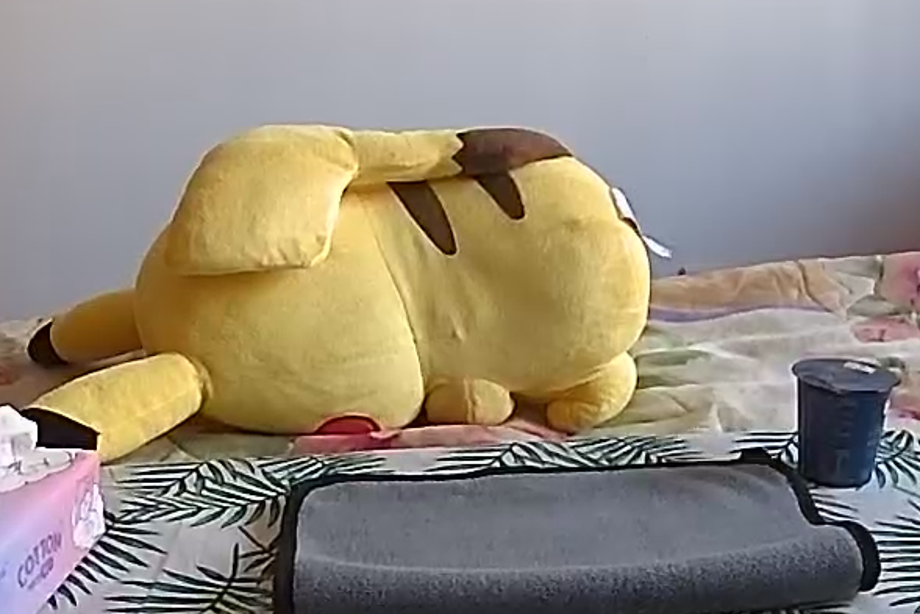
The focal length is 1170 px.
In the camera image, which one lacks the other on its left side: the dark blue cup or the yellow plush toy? the yellow plush toy
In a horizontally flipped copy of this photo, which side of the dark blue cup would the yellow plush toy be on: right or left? right
